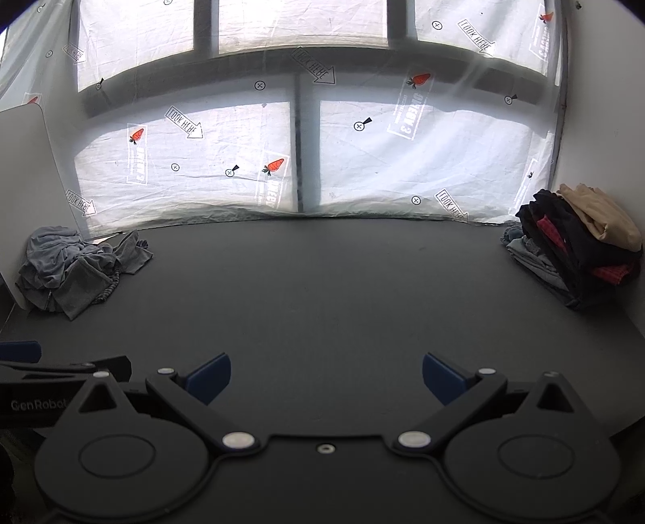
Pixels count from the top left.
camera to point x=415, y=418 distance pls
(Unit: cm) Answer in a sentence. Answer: That's 38.1 centimeters.
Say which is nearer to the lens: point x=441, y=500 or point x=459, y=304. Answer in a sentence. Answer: The nearer one is point x=441, y=500.
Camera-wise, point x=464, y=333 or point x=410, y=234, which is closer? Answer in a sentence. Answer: Point x=464, y=333 is in front.
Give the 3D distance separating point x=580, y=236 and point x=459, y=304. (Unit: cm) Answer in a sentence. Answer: It's about 35.2 centimeters.
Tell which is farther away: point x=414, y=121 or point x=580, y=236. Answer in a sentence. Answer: Point x=414, y=121 sits farther back.
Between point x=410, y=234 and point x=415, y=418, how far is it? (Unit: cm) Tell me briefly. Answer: Best guess: 59.5 centimeters.
